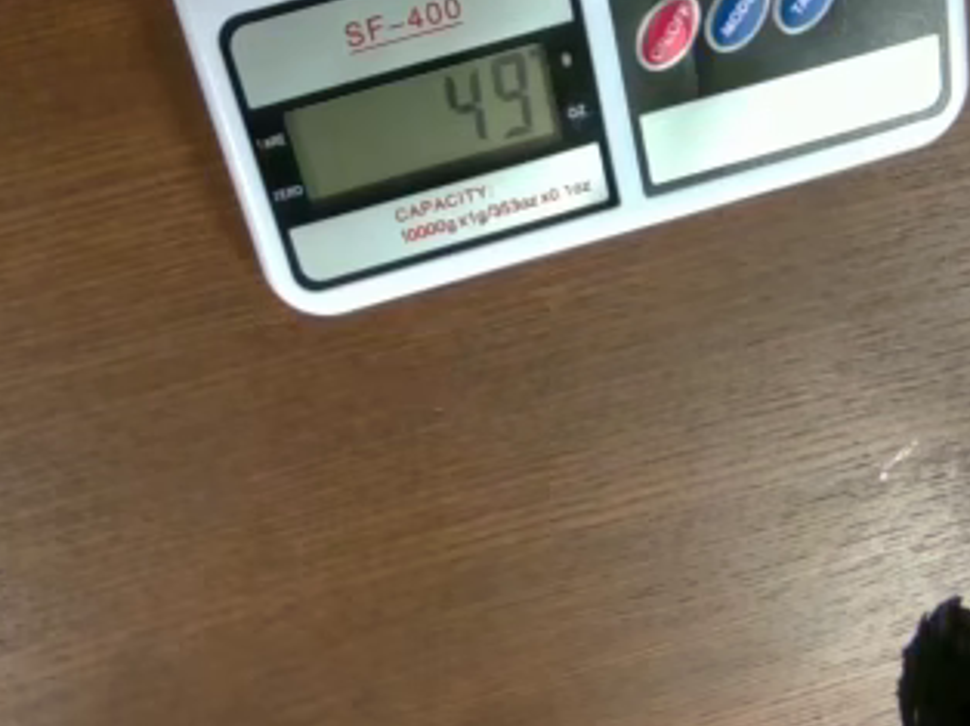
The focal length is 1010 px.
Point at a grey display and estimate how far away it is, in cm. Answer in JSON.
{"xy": [455, 112], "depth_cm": 19.6}
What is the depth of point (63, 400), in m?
0.219
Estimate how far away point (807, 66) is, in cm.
20.3
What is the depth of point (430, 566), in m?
0.237
